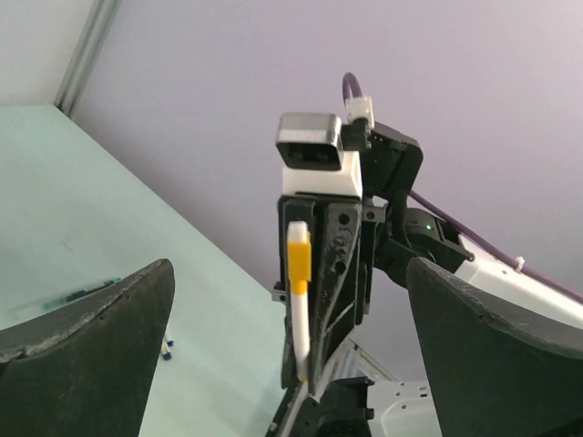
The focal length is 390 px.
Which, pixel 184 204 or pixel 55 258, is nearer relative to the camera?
pixel 55 258

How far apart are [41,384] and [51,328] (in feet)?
0.050

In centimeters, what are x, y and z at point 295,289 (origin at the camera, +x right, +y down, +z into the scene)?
(0.2, 3.9, 21.9)

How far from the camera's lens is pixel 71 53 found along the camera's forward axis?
0.765 metres

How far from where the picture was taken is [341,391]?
490 millimetres

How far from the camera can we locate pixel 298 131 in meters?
0.257

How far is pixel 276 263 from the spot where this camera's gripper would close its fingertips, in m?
0.668

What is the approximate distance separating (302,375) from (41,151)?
656mm

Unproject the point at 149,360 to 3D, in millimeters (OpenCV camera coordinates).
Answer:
(-45, 45, 124)

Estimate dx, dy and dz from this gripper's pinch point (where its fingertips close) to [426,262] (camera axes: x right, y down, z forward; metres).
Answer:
(0.047, -0.003, -0.016)

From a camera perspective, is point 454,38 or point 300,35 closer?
point 454,38

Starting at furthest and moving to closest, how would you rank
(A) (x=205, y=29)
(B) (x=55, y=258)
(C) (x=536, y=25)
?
(A) (x=205, y=29)
(C) (x=536, y=25)
(B) (x=55, y=258)

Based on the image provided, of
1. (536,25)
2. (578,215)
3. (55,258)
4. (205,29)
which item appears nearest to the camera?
(55,258)

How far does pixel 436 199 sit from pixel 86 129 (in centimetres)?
73.9

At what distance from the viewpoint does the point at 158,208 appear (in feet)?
2.501

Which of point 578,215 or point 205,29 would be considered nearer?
point 578,215

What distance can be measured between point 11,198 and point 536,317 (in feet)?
2.203

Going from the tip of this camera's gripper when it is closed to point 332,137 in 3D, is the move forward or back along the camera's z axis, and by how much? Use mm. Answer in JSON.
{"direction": "forward", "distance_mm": 102}

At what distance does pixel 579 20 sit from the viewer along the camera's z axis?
569 mm

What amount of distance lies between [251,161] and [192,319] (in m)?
0.320

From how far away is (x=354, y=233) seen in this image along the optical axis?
0.265 metres

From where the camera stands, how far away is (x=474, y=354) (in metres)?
0.093

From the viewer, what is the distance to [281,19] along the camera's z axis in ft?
2.236

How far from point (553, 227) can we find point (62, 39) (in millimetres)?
938

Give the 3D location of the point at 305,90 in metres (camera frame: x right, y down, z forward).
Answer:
(0.026, -0.232, 0.711)

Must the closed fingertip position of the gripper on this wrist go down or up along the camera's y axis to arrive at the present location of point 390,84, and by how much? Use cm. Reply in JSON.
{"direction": "up", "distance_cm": 24.7}

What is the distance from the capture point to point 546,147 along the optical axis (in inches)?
24.62
